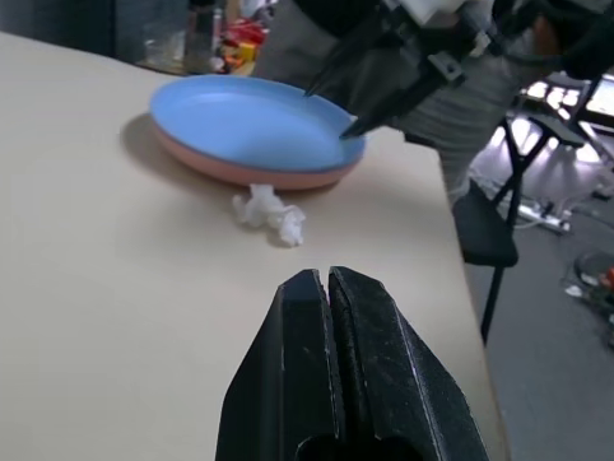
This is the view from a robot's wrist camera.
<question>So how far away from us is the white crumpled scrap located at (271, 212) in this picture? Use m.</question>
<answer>Depth: 0.344 m.</answer>
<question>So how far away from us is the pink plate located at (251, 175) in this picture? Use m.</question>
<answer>Depth: 0.367 m.</answer>
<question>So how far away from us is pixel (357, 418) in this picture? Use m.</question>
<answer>Depth: 0.061 m.</answer>
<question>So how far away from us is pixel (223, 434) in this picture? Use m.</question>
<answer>Depth: 0.062 m.</answer>
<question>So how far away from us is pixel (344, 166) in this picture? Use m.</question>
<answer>Depth: 0.402 m.</answer>
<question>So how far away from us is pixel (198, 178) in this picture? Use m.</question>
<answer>Depth: 0.380 m.</answer>
